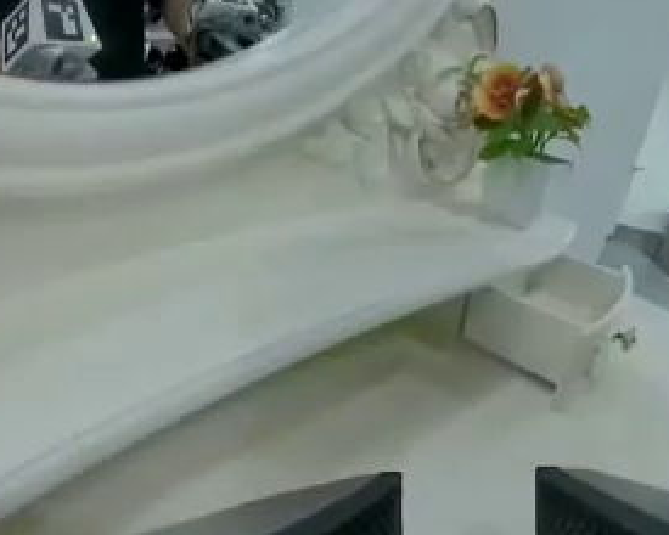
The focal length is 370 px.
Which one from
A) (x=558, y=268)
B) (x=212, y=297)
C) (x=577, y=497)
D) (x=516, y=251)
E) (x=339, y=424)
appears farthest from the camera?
(x=558, y=268)

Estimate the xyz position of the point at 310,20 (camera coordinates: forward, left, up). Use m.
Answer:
(0.242, 0.026, 0.170)

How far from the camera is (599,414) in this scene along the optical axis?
217mm

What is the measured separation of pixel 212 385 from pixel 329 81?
18.9cm

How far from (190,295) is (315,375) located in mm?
112

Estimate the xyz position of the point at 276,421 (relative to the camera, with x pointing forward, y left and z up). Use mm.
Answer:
(232, 41, -97)

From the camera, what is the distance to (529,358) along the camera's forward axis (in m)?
0.25

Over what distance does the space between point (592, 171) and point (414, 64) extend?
1.669 feet

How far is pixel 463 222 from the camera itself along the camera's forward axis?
31.1 centimetres

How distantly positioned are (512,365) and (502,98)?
0.22 m

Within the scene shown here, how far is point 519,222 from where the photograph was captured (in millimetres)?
301

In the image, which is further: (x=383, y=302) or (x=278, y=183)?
(x=278, y=183)

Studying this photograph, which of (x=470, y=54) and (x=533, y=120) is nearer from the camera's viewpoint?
(x=533, y=120)

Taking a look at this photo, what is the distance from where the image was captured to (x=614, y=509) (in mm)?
48

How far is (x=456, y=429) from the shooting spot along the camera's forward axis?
0.724 feet

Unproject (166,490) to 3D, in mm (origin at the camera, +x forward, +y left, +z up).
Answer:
(189, 100, -118)

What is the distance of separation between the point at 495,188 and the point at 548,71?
0.13 m

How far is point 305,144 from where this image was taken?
0.26 meters

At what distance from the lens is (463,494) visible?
17.8 cm

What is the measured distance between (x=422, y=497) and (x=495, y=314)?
0.15 m

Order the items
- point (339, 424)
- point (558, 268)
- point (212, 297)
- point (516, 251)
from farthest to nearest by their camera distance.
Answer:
point (558, 268), point (516, 251), point (339, 424), point (212, 297)

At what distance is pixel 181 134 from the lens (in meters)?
0.20

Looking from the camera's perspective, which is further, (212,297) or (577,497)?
(212,297)
